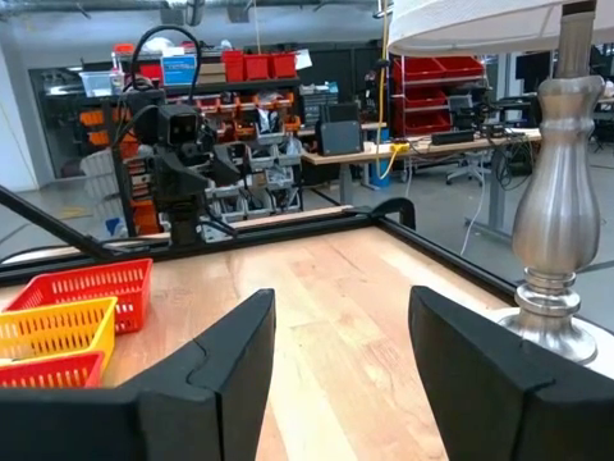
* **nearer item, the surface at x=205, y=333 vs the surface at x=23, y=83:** the surface at x=205, y=333
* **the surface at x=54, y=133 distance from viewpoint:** 494 centimeters
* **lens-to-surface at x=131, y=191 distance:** 260 centimeters
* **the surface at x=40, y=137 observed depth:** 492 centimeters
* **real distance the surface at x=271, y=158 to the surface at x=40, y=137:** 411 centimeters
